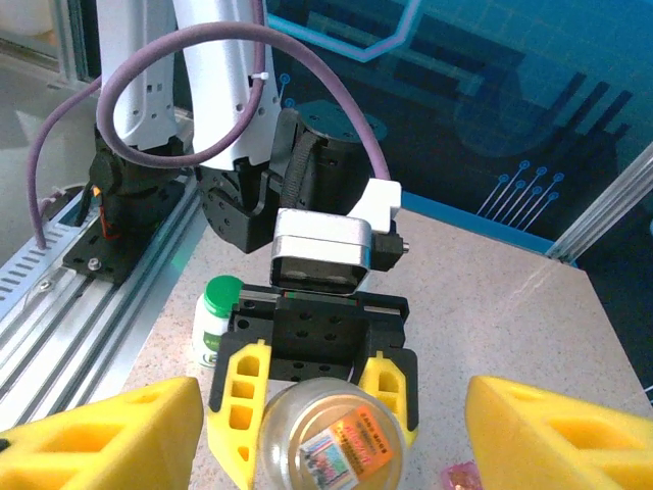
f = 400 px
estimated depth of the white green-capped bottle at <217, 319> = 36.2cm.
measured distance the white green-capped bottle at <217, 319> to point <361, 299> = 18.4cm.
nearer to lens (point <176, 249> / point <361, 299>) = Point <361, 299>.
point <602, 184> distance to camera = 75.3cm.
